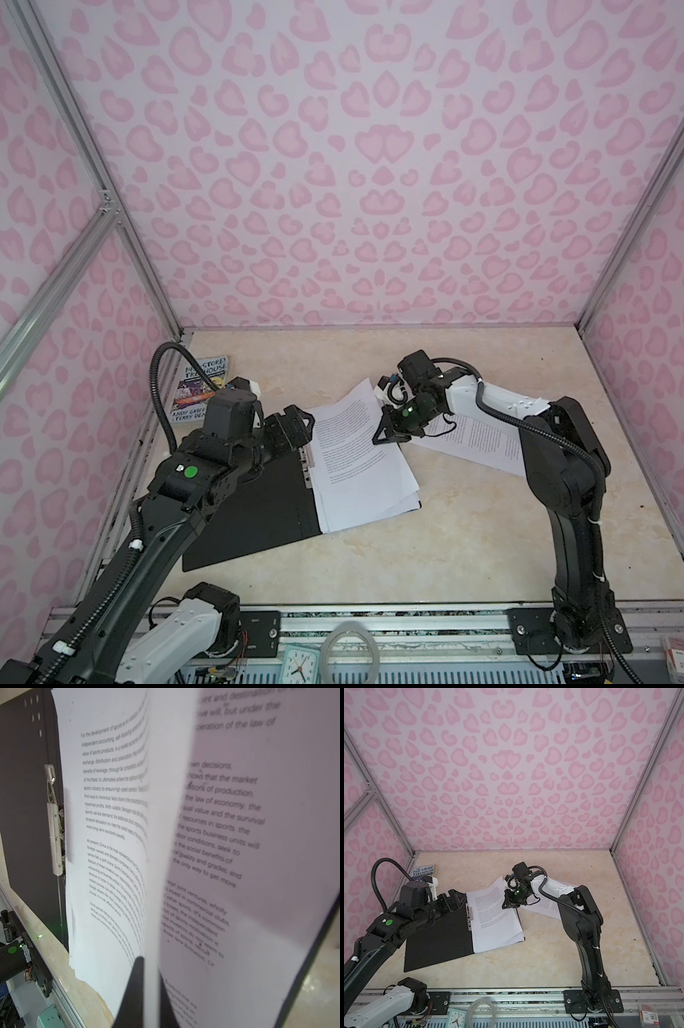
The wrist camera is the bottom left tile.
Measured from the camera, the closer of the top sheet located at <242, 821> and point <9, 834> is the top sheet located at <242, 821>.
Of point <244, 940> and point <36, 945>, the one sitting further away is point <36, 945>.
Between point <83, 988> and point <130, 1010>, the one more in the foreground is point <130, 1010>.
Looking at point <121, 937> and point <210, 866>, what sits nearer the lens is point <210, 866>.
